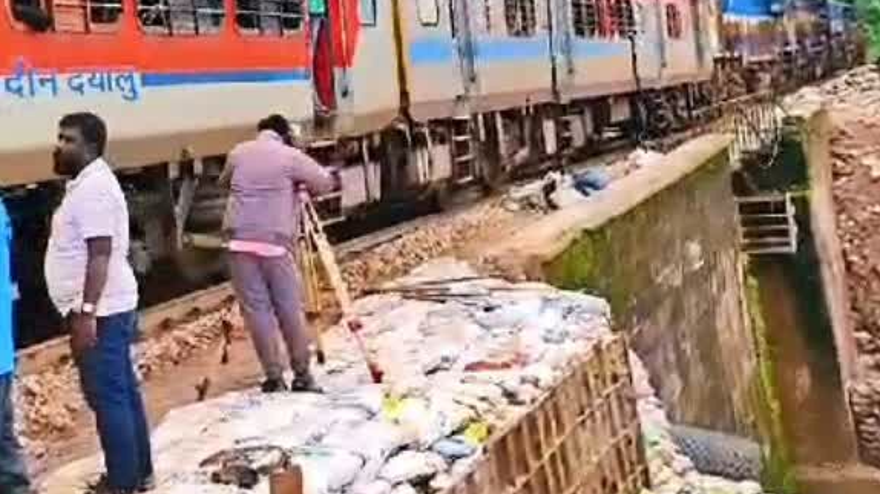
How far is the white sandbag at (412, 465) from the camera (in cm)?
723.8
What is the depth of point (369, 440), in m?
7.430
